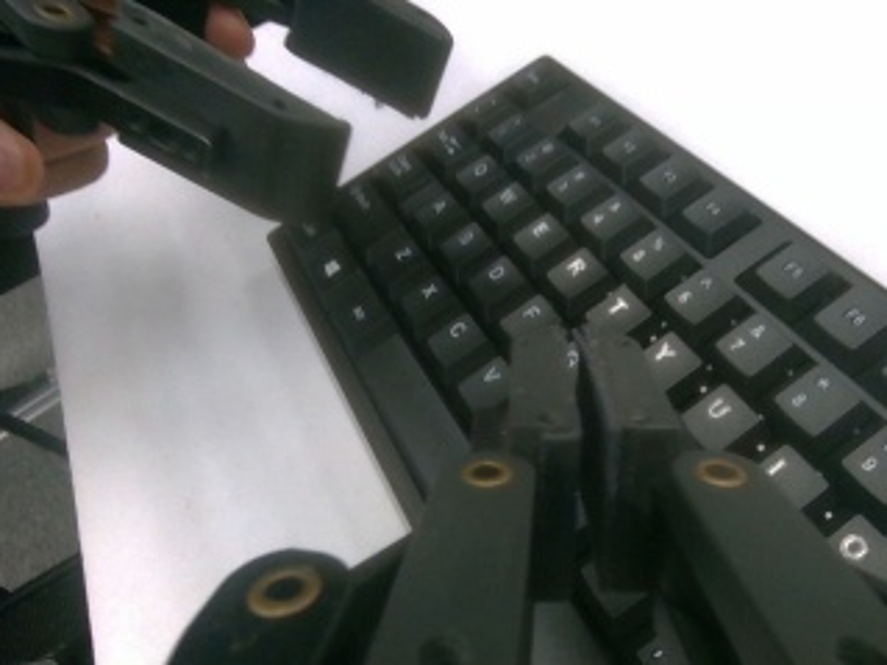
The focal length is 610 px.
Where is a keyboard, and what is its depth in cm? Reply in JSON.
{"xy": [540, 218], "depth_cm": 18.4}
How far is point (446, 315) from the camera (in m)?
0.174
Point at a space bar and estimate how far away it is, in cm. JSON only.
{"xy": [429, 438], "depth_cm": 15.6}
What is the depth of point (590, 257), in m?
0.171
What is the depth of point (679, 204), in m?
0.176
